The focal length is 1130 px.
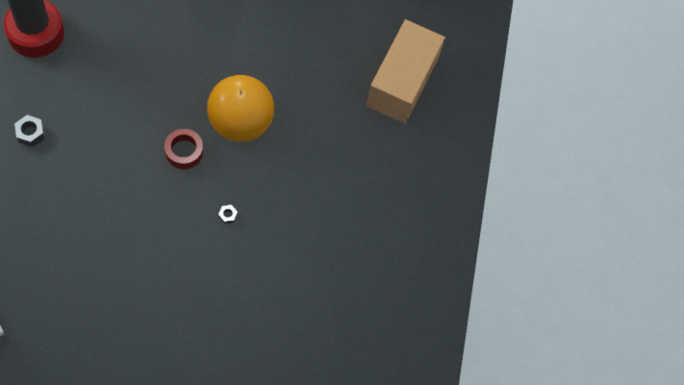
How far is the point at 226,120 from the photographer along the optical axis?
1.367 m

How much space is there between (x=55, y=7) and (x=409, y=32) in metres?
0.455

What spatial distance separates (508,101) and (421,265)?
0.986 m

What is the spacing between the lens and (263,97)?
137.6cm

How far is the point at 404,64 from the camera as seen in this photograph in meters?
1.425

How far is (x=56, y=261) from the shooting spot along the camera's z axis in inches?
52.91

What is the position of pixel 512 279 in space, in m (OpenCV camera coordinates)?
(0.324, 0.166, 2.146)

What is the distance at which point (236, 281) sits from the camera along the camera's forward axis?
1.353 m

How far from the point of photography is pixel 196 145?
1398mm

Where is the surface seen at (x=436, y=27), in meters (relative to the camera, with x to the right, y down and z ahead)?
(0.127, -0.222, 1.518)

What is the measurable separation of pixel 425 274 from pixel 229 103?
317 millimetres

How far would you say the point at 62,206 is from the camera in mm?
1372

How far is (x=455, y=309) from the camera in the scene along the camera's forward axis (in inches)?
53.68

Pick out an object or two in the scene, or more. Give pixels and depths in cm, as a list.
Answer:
- box (405,71): 142.2 cm
- nut (26,124): 140.0 cm

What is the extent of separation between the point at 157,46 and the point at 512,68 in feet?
3.431
